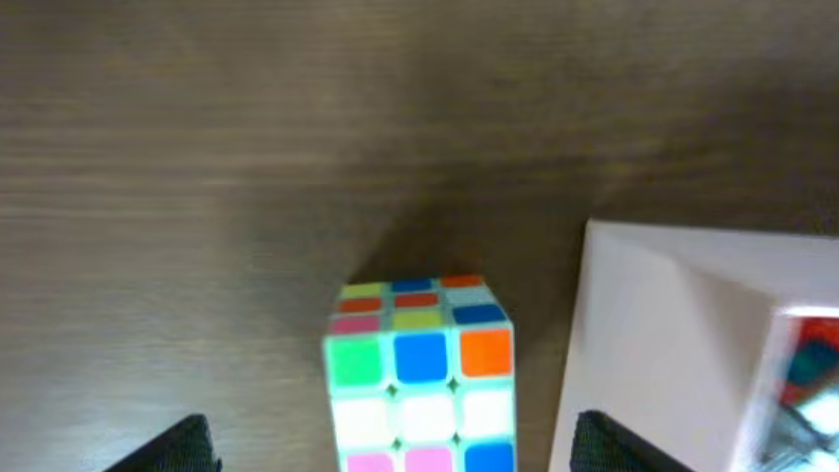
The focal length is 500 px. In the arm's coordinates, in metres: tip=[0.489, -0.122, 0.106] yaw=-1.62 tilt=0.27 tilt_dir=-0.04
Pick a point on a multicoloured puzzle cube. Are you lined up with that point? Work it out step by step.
Multicoloured puzzle cube: at (419, 357)
Spot straight below the gripper: (396, 342)
Error right in the picture: about 0.006 m
Error up in the picture: about -0.005 m
Picture right, in the arm's axes = (cos(yaw), sin(yaw)) = (cos(-1.62), sin(-1.62)) = (-0.049, -0.999)
Picture up, in the arm's axes = (-sin(yaw), cos(yaw)) = (0.999, -0.049)
Move = error right * picture right + error up * picture up = 0.006 * (-0.049, -0.999) + (-0.005) * (0.999, -0.049) = (-0.005, -0.006) m
Target = tip + move = (0.489, -0.122) + (-0.005, -0.006) = (0.484, -0.128) m
Length of the move = sqrt((-0.005)^2 + (-0.006)^2) = 0.008 m
Lined up (within 0.02 m)? 0.008 < 0.02, so yes
